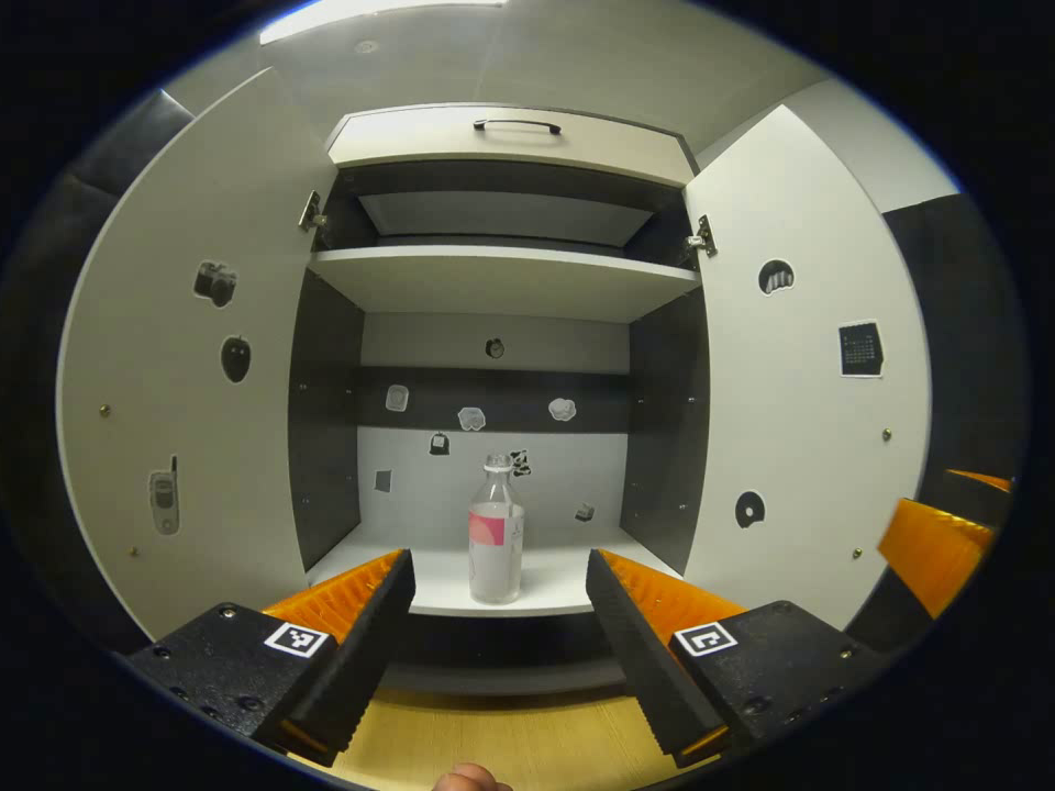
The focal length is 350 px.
<question>Determine the physical width of the bottle at [496, 509]. A rough figure will do.</question>
<answer>2 inches</answer>
<question>Guess how far the bottle at [496, 509] is from the lens. A rough figure will do.</question>
<answer>13 inches</answer>
